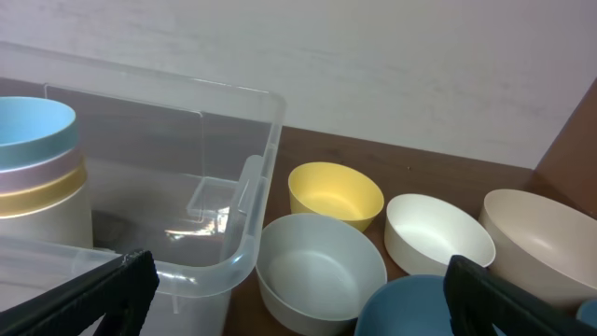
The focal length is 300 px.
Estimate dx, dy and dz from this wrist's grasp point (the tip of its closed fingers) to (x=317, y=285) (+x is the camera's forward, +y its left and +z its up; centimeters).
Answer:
(19.7, -2.1, -7.9)

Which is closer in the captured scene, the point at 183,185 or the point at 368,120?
the point at 183,185

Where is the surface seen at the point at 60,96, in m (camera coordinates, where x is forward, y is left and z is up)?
(0.349, 0.274, 0.082)

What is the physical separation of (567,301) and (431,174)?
0.881 feet

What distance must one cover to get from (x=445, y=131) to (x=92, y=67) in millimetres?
585

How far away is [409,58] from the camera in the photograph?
53.2cm

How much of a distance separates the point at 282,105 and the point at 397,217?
0.659ft

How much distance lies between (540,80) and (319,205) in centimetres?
49.0

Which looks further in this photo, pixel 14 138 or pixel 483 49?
pixel 483 49

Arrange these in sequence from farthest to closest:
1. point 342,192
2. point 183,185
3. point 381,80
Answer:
point 381,80, point 342,192, point 183,185

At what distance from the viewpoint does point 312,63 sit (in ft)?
1.758

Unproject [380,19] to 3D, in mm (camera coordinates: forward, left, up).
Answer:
(502, -141, 246)

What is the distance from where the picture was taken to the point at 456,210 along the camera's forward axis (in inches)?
14.48

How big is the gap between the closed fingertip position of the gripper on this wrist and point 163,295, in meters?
0.094

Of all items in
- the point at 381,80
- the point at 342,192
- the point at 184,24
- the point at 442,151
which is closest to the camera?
the point at 342,192

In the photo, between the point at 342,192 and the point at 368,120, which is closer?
the point at 342,192

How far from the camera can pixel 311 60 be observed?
53.3 centimetres

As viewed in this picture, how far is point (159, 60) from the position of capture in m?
0.534

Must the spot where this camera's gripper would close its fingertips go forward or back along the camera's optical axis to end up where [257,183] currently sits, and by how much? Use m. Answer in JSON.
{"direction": "forward", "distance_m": 0.106}

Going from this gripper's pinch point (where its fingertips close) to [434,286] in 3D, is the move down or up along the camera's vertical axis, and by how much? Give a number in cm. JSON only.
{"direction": "down", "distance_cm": 6.1}

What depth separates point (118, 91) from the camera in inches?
13.47

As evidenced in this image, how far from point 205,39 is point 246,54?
0.073 meters

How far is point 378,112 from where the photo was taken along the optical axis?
579 millimetres

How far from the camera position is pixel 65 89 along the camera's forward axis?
1.129 ft

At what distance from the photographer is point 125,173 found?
381mm

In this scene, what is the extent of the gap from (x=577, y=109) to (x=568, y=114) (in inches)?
0.59

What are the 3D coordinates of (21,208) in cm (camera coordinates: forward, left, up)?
(19.1, 17.5, -2.7)
